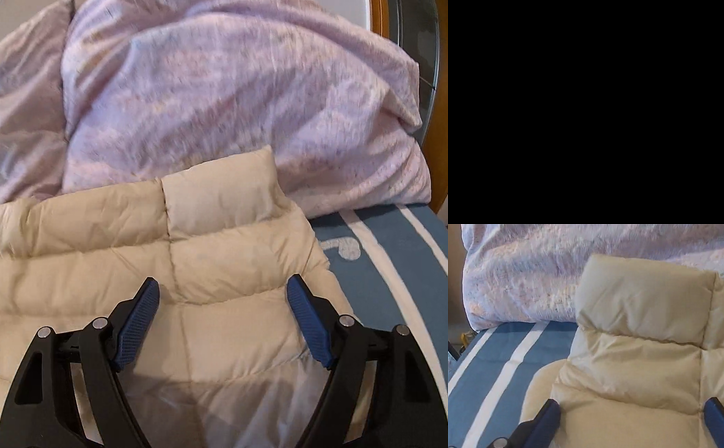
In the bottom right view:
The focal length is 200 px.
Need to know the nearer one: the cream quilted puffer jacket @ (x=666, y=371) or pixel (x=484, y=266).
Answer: the cream quilted puffer jacket @ (x=666, y=371)
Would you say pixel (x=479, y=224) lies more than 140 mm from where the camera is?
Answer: yes
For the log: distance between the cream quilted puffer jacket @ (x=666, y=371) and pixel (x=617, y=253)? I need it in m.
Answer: 0.158 m
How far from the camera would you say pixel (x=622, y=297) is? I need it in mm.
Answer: 123 mm
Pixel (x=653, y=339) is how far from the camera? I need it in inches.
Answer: 4.9 in
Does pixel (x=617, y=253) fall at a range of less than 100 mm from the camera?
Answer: no
